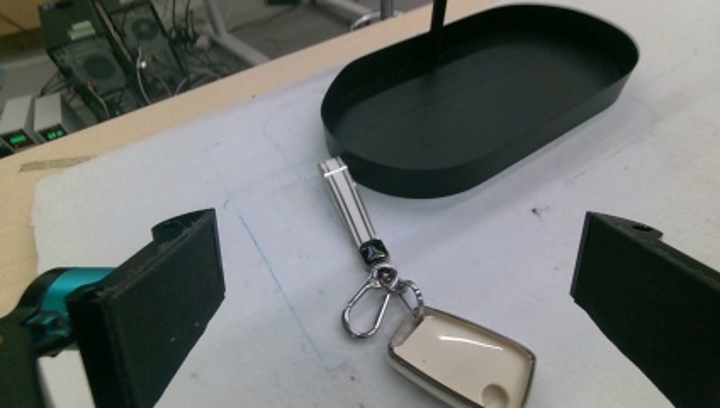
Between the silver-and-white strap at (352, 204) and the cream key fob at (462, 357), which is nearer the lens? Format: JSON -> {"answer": "cream key fob"}
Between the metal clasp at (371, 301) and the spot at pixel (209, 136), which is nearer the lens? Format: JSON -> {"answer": "metal clasp at (371, 301)"}
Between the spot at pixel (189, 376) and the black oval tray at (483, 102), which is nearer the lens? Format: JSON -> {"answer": "spot at pixel (189, 376)"}
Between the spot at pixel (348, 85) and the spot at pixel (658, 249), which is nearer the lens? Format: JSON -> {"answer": "spot at pixel (658, 249)"}
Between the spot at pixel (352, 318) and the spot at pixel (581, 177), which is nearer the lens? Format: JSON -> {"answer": "spot at pixel (352, 318)"}
